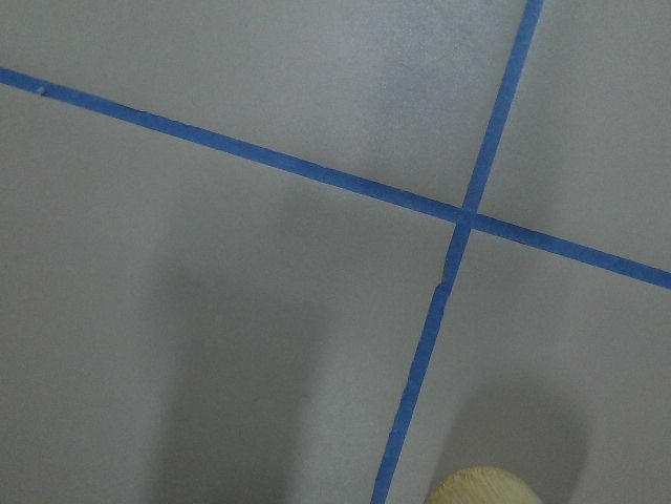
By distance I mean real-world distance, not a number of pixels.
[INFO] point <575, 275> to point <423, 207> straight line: 10.4cm
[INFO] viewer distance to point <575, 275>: 30.3cm
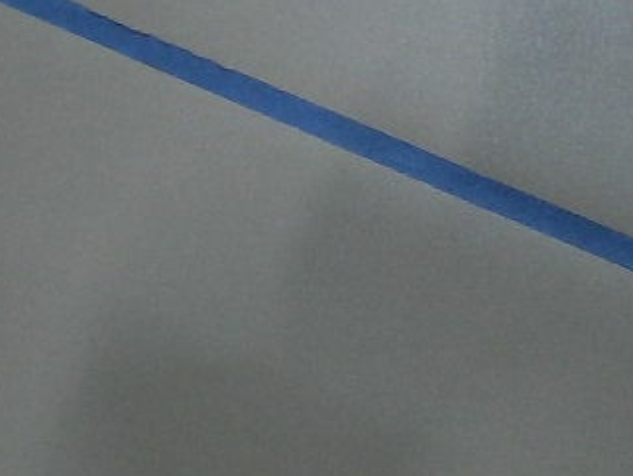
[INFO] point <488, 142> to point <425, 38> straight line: 4.0cm
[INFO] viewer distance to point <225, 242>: 30.3cm
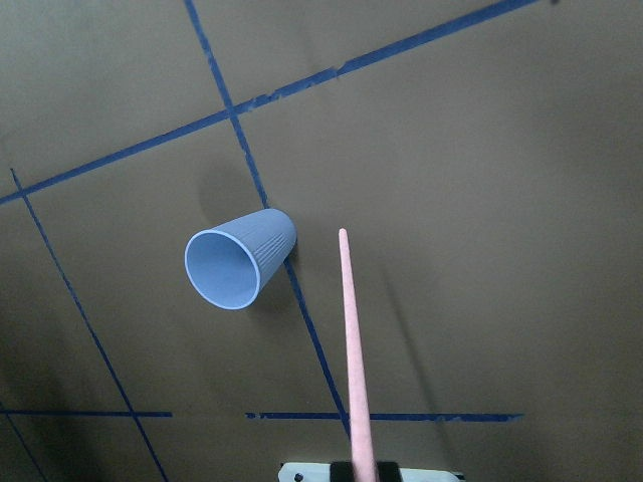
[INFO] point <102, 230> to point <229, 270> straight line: 26.1cm
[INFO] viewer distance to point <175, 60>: 49.7cm
